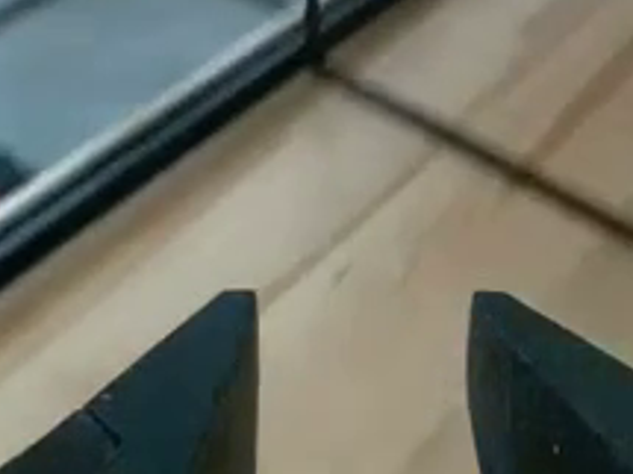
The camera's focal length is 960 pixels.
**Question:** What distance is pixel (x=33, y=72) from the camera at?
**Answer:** Depth: 192.5 cm.

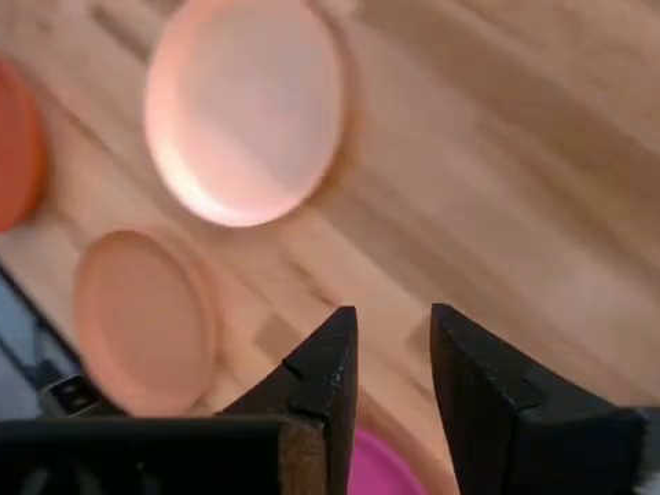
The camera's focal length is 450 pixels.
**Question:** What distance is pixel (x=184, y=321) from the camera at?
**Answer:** Depth: 43.0 cm.

